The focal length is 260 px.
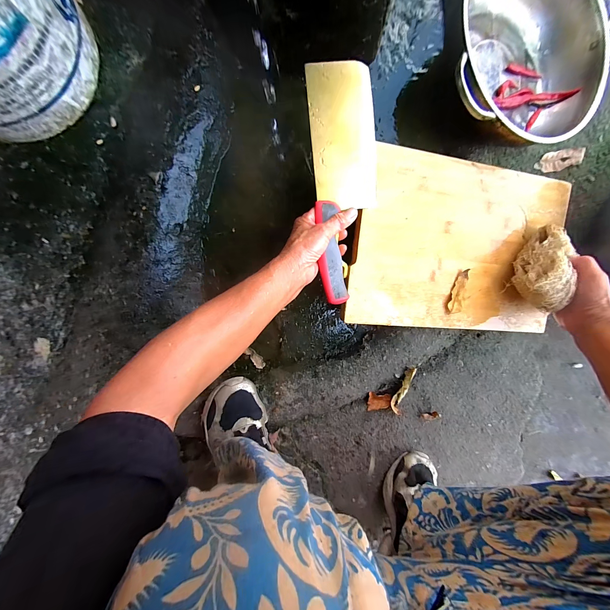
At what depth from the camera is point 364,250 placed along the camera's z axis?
379 millimetres

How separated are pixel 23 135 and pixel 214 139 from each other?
0.275 meters

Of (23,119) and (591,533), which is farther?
(23,119)

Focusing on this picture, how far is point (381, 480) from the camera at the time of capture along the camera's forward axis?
1.635 feet

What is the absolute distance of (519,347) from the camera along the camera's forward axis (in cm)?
48.7

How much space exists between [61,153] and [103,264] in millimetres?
191

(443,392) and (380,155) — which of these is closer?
(380,155)

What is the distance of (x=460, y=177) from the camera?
393 mm

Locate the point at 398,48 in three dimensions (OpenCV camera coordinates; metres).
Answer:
(0.155, -0.424, 0.427)

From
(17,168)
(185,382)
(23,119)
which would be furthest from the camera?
(17,168)

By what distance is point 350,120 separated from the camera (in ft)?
1.070

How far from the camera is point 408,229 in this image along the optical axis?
1.276ft

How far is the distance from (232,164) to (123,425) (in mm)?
410

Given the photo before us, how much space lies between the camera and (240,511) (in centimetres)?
11.9

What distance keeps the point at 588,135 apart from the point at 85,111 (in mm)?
836

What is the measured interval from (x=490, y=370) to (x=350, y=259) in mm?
359

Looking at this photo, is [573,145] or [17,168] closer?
[17,168]

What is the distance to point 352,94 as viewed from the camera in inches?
12.71

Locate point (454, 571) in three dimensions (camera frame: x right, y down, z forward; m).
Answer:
(0.158, 0.283, 0.274)

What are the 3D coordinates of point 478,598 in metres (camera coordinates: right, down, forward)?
(0.163, 0.274, 0.241)

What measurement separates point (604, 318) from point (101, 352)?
698 millimetres

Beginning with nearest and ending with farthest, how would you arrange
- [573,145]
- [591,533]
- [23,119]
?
[591,533] < [23,119] < [573,145]

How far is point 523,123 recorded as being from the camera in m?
0.433
